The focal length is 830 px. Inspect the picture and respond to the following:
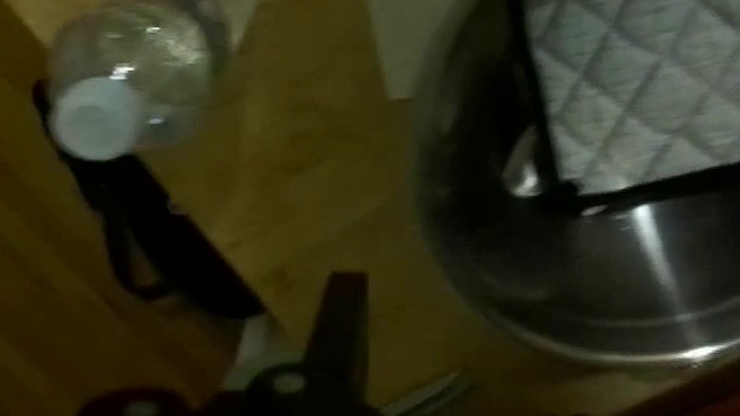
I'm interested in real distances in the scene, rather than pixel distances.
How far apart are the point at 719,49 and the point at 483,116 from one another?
4.97 inches

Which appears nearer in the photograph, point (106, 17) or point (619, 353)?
point (106, 17)

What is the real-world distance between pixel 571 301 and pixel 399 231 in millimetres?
143

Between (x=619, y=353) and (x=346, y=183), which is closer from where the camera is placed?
(x=619, y=353)

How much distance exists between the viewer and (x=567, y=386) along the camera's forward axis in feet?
2.019

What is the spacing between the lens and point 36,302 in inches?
66.52

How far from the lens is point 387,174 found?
526mm

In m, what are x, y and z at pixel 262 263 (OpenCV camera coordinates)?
(-0.072, 0.037, 0.564)

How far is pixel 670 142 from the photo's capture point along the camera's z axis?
1.473ft

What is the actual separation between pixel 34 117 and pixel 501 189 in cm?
122.4

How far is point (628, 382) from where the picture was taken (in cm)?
61.6

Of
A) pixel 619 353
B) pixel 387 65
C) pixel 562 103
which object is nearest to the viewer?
pixel 619 353

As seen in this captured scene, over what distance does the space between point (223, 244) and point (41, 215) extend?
115.8cm

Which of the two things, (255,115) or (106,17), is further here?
(255,115)

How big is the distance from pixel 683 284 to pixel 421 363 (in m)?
0.222

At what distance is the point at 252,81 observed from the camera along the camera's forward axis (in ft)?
1.637

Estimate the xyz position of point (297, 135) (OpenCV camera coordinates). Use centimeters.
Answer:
(-4.4, -4.4, 51.6)

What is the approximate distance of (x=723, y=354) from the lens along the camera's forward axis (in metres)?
0.415

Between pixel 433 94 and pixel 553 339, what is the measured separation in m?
0.148

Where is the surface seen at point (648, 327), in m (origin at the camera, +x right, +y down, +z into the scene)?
(0.149, 0.064, 0.432)

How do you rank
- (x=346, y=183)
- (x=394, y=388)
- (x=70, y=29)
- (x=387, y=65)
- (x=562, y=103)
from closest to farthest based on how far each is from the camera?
1. (x=70, y=29)
2. (x=562, y=103)
3. (x=387, y=65)
4. (x=346, y=183)
5. (x=394, y=388)

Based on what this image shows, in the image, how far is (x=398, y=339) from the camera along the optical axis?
59.5 centimetres

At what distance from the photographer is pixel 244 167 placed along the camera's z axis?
528 mm
